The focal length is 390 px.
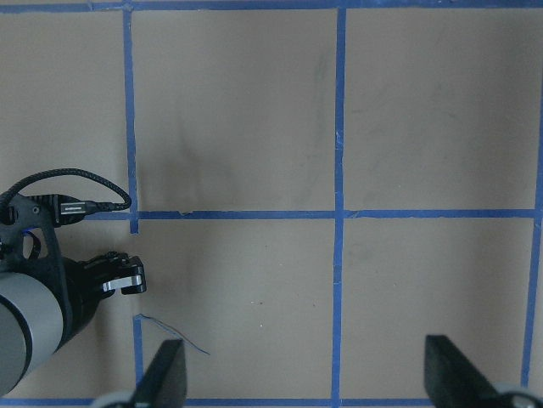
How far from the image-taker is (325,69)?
0.449 metres

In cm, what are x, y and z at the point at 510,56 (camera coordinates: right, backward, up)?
(27.0, -44.5, 16.9)

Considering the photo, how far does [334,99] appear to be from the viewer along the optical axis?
45.3 cm

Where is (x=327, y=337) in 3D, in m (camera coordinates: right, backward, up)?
(0.067, -0.486, -0.163)

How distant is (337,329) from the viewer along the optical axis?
485mm

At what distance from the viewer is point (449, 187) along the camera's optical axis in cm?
46.4

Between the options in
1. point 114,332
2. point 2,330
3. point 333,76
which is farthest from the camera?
point 114,332

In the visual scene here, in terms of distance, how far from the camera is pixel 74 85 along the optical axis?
17.80 inches

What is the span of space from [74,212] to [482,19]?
0.474 metres

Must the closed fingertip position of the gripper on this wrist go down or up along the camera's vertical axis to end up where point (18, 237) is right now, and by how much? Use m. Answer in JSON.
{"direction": "up", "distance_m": 0.031}

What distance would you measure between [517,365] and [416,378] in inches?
5.00

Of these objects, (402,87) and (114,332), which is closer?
(402,87)

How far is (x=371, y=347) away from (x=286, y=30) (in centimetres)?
39.0

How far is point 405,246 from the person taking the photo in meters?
0.472

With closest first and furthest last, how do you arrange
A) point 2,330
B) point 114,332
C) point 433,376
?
point 433,376, point 2,330, point 114,332

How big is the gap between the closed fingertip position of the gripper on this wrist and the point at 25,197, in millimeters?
283

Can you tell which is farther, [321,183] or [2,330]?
[321,183]

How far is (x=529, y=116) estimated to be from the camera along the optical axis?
45.3 cm

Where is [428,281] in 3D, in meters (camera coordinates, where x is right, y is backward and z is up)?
(0.188, -0.477, -0.093)

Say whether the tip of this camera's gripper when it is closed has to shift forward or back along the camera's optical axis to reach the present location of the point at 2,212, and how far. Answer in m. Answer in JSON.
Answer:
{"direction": "forward", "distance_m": 0.162}

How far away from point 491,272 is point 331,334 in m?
0.208

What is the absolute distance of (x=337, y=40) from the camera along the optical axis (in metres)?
0.445

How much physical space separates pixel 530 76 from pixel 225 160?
363 mm

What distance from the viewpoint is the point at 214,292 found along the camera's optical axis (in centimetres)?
48.0

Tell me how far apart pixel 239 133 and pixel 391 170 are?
0.183m

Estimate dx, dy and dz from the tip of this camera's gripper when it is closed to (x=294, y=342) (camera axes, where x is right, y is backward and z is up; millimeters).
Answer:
(15, -327, -111)

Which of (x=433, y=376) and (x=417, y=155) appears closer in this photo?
(x=433, y=376)
